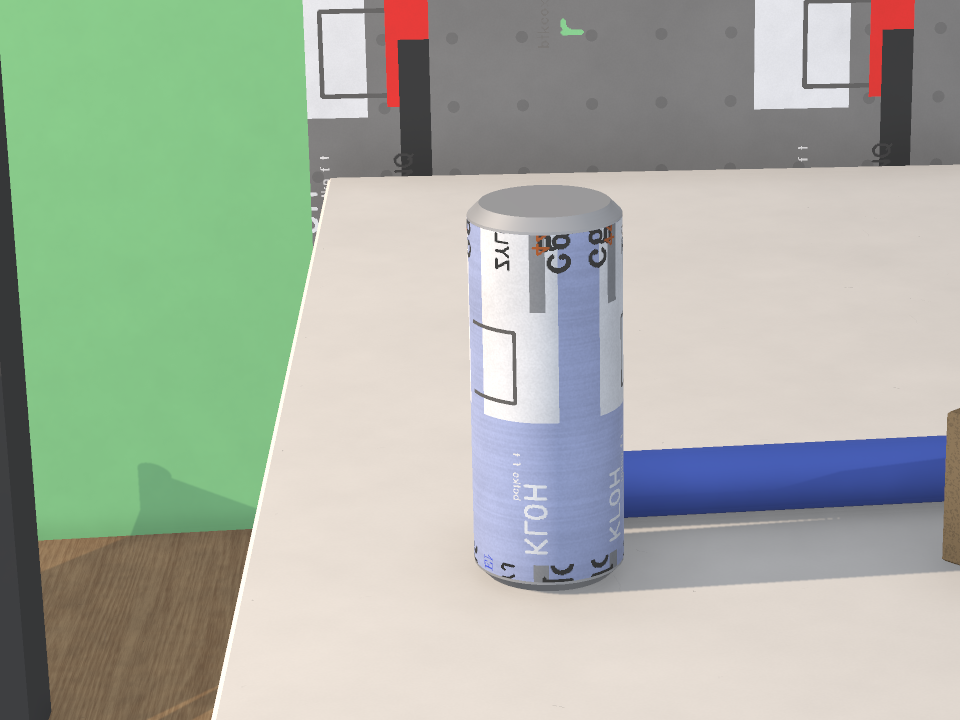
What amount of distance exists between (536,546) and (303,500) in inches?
5.19

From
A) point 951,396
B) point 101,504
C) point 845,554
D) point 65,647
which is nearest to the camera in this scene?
point 845,554

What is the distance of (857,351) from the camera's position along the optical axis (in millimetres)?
1160

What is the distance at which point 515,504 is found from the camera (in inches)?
35.29

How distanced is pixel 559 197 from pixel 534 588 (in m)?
0.136

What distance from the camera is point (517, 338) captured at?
87.7 cm

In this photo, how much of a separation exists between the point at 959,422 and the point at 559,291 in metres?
0.151

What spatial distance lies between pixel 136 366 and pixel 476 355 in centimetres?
259.3

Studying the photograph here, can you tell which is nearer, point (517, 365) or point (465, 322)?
point (517, 365)

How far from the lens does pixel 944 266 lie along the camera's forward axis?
128.7 centimetres

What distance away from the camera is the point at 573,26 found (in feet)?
4.796

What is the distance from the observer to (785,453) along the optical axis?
37.99 inches

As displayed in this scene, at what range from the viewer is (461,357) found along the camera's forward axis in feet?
3.817

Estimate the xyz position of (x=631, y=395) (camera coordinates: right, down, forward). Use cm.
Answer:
(6.4, 1.5, 110.8)

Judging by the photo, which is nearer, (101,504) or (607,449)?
(607,449)

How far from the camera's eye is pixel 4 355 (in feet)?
9.006

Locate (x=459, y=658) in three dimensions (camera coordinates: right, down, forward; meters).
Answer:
(-0.007, 0.098, 0.856)
